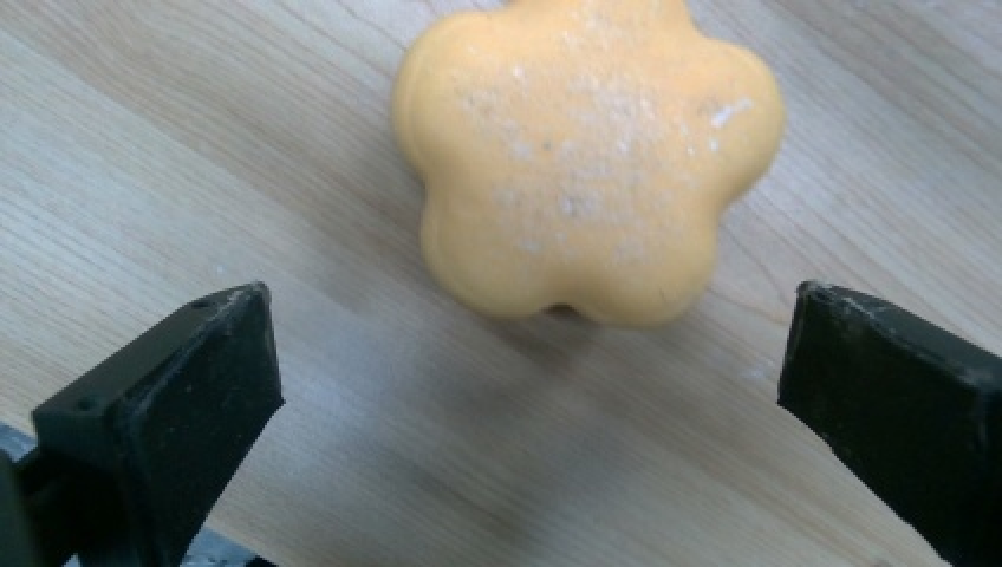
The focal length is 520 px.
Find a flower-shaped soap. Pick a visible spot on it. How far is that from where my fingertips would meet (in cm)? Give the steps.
Where the fingertips would meet: pixel (540, 313), depth ≈ 11.2 cm
Flower-shaped soap: pixel (589, 121), depth ≈ 8.1 cm
Ahead = object depth − fingertip depth = 8.1 − 11.2 = -3.1 cm
Right of the fingertips ≈ 0.5 cm
Down from the fingertips ≈ -3.2 cm
Total distance = √(ahead² + right² + down²) = √((-3.1)² + 0.5² + (-3.2)²) = 4.5 cm
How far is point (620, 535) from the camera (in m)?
0.131
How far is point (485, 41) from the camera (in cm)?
8.1
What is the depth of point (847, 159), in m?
0.113
